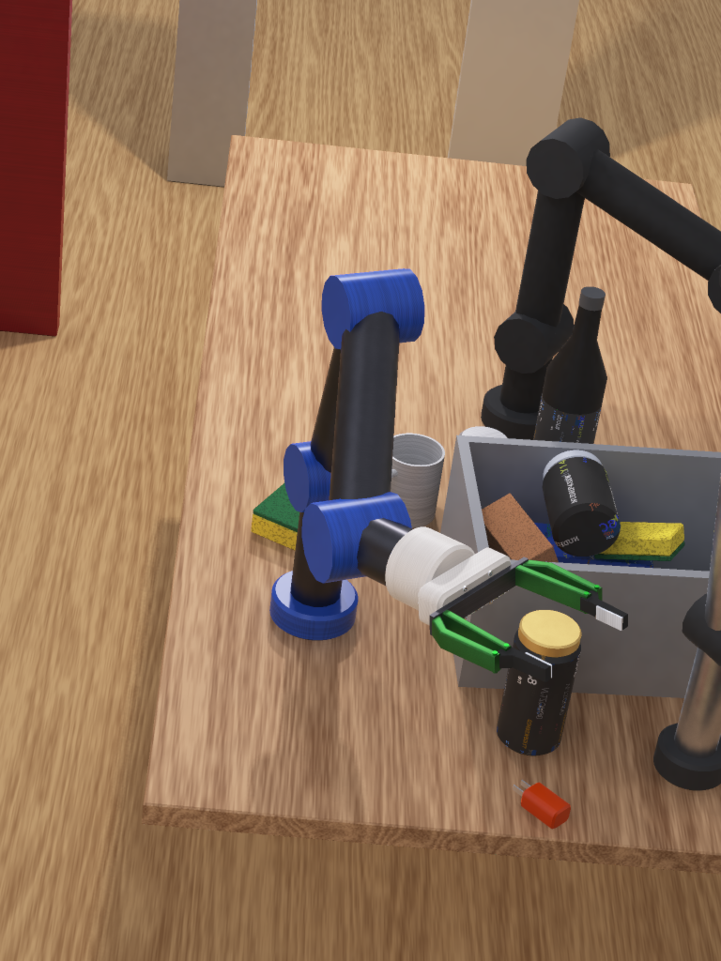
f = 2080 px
Question: Between the spot at [702, 889] and the jar at [532, 698], what's closest to the camera? Tell me briefly.
Answer: The jar at [532, 698] is closest.

Question: Work out how far the sponge at [646, 541] is from the camera's viewpoint. Tell me briefly.
Answer: Roughly 2.39 m.

Question: 3 m — is the charger at [544, 804] closer than that to the camera? Return a boolean.
Answer: True

Question: Along the viewing direction, how far away is the spot at [202, 314]? Tell me briefly.
Answer: Roughly 4.24 m from the viewpoint.

Question: Determine the distance from the spot at [578, 688] to the spot at [202, 314]. Tell me briefly.
Answer: Around 2.05 m, point to point.

